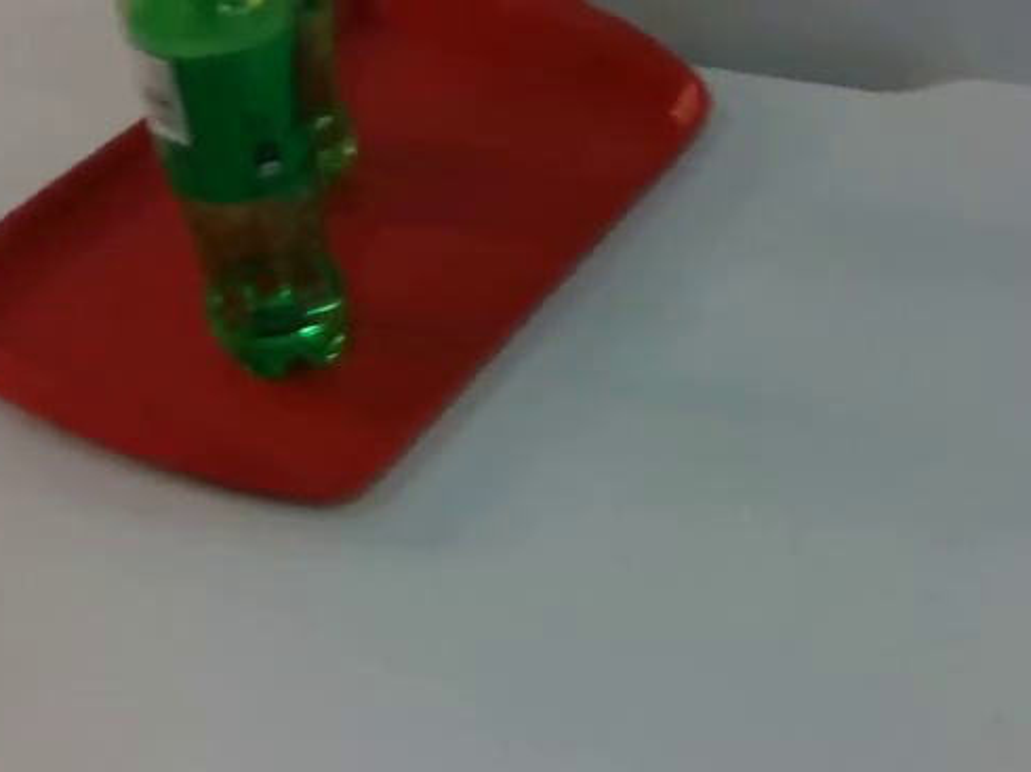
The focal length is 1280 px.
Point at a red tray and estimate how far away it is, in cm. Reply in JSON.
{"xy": [518, 120], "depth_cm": 69.6}
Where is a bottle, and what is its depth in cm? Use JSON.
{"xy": [228, 120], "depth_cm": 47.1}
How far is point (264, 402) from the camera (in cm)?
55.9
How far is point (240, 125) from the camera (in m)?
0.474
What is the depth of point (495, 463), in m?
0.536
